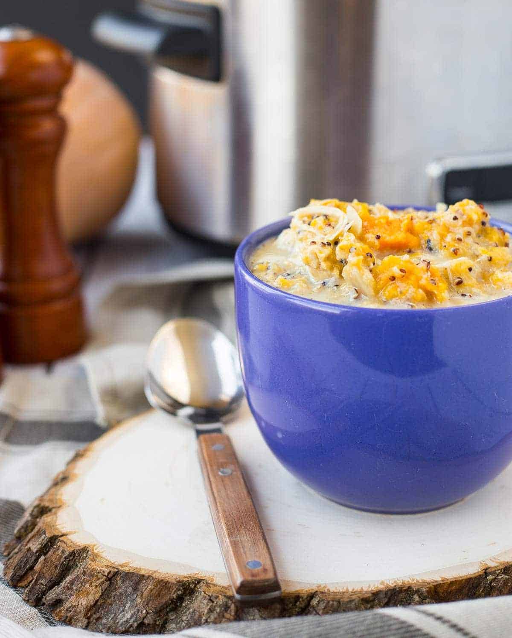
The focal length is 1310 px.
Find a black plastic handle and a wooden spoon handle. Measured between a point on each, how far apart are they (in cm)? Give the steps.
Black plastic handle: at (167, 38), depth ≈ 77.2 cm
Wooden spoon handle: at (237, 523), depth ≈ 51.6 cm
Gap across the image ≈ 25.0 cm
Depth gap = 77.2 − 51.6 = 25.6 cm
Distance = √(gap across the image² + depth gap²) = √(25.0² + 25.6²) = 35.8 cm
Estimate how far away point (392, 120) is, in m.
0.729
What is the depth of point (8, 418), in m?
0.662
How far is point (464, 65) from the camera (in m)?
0.718
